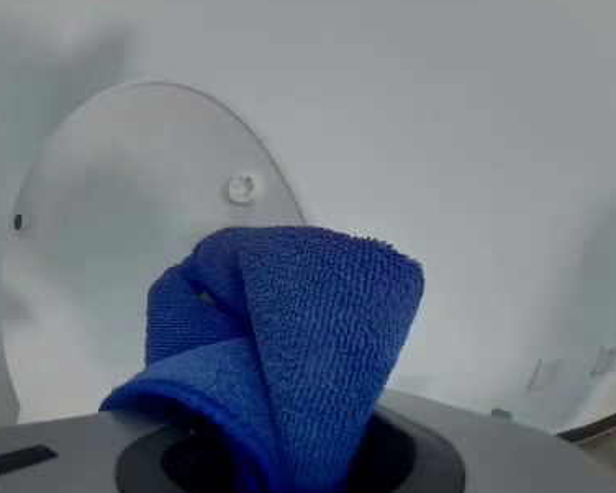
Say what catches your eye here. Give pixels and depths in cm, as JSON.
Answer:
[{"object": "lid", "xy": [123, 233], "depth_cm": 15.5}, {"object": "cloth", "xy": [295, 341], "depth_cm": 7.2}]

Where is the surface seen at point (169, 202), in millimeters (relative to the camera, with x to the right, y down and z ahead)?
(-89, -30, 146)

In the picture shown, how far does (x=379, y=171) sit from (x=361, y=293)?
0.386 m

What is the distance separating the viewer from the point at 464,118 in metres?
0.378

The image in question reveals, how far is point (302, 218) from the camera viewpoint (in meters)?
0.129

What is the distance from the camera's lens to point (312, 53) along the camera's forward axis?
388 mm

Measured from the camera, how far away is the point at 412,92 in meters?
0.382

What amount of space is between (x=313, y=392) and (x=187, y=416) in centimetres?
3.9

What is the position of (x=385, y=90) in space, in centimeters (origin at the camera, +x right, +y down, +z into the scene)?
(13.6, -27.1, 38.7)

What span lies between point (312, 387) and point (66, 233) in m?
0.238

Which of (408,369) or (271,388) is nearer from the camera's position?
(271,388)

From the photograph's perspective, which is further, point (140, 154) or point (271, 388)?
point (140, 154)

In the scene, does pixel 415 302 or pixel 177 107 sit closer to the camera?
pixel 415 302

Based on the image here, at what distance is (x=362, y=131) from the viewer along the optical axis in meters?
0.406

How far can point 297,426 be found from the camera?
2.35 inches

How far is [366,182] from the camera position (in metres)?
0.422

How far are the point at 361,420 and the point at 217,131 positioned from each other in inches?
6.12

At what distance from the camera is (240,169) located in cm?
13.3
